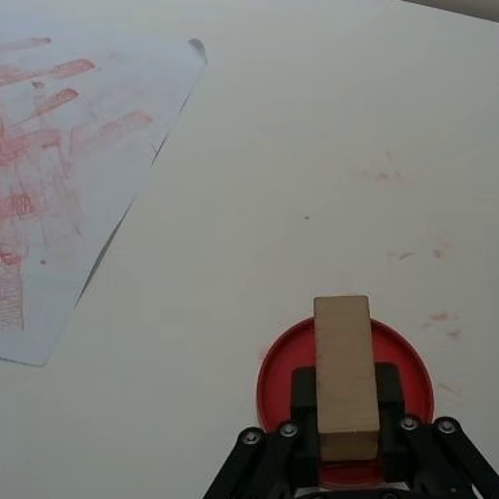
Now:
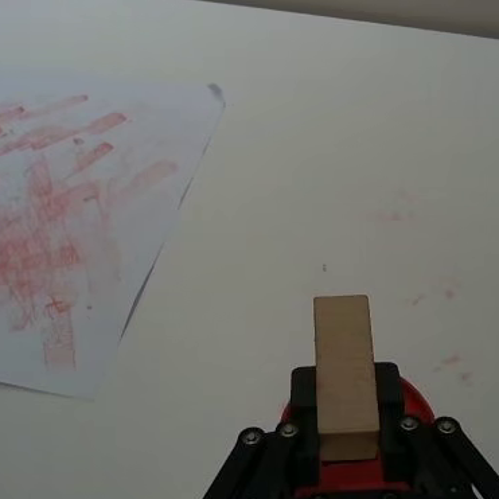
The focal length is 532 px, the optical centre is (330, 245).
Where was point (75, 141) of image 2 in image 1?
[34, 85]
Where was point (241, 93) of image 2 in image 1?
[222, 51]
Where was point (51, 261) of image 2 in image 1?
[0, 209]
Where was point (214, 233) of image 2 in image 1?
[191, 190]
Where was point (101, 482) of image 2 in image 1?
[52, 457]
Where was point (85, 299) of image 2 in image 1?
[39, 252]
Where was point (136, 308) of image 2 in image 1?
[99, 265]
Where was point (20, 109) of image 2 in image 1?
out of view
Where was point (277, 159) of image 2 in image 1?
[261, 120]
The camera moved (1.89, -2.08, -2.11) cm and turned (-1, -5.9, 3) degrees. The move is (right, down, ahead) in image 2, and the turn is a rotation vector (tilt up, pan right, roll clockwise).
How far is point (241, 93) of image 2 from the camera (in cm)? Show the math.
Same point in image 1: (222, 51)
Lens distortion: small
Without the rotation = (222, 51) rotated by (1, 5.9, -3) degrees = (267, 48)
Parallax in y = 48 − 93 = -45 px
Pixels from centre = 48 − 245 = -197 px
Depth = (focal length × move down − pixels from centre × move ahead) / parallax = (532 × (-2.08) − (-197) × (-2.11)) / (-45) = (-1106.56 − 415.67) / (-45) = -1522.23 / (-45) = 33.8 cm
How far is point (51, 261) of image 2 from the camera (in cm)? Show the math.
Same point in image 1: (0, 209)
Lens distortion: small
Without the rotation = (0, 209) rotated by (1, 5.9, -3) degrees = (70, 217)
Parallax in y = 217 − 261 = -44 px
Pixels from centre = 217 − 245 = -28 px
Depth = (focal length × move down − pixels from centre × move ahead) / parallax = (532 × (-2.08) − (-28) × (-2.11)) / (-44) = (-1106.56 − 59.08) / (-44) = -1165.64 / (-44) = 26.5 cm
